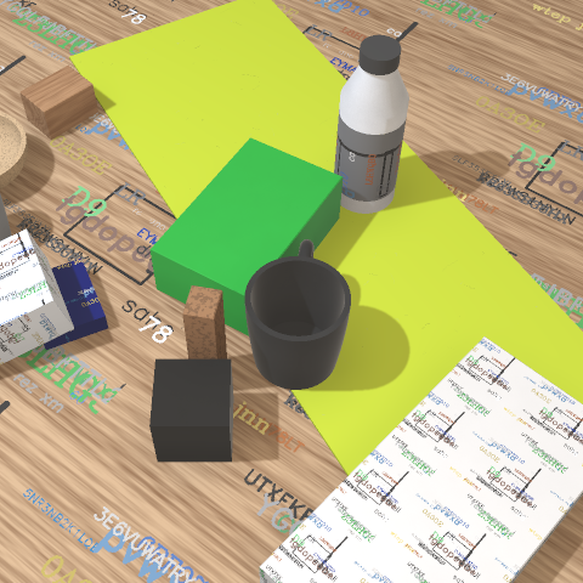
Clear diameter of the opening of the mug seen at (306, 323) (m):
0.065
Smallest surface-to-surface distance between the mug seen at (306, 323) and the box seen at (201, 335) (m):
0.015
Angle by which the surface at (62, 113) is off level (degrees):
90
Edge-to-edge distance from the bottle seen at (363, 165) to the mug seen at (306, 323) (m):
0.083
